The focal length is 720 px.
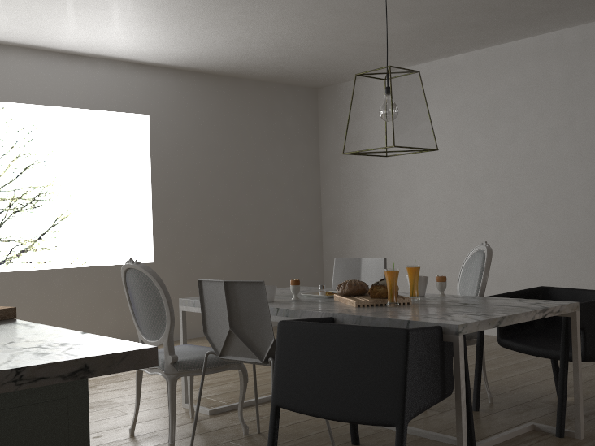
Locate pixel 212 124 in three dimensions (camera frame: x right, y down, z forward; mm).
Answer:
(-775, -897, 6554)

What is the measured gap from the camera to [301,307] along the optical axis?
3.23 m

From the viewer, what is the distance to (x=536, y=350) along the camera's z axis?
346 cm

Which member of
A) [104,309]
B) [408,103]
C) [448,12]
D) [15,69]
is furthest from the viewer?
[104,309]

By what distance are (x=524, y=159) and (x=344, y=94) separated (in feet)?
6.91

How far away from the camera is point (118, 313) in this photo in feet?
19.2

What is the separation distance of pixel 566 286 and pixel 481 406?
2.18 meters

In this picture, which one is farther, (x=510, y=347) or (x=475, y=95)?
(x=475, y=95)

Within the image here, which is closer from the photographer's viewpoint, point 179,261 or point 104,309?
point 104,309

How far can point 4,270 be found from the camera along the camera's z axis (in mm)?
5410

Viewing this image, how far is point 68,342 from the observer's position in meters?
1.44

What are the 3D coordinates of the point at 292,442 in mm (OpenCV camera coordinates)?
(-24, 961, 3162)

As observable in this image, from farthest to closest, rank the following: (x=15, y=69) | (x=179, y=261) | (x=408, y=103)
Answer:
(x=179, y=261)
(x=15, y=69)
(x=408, y=103)

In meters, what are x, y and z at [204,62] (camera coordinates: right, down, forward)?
(-0.79, -1.36, 6.12)

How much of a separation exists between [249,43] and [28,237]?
93.0 inches

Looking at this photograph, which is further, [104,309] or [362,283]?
[104,309]

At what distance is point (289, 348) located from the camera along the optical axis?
8.80ft

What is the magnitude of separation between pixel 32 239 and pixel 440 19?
3.60 m

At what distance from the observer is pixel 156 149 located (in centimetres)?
615

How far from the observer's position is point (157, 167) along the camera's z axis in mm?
6151

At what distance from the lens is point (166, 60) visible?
5981 millimetres

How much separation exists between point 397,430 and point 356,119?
5011mm

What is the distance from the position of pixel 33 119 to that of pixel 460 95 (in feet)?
11.7
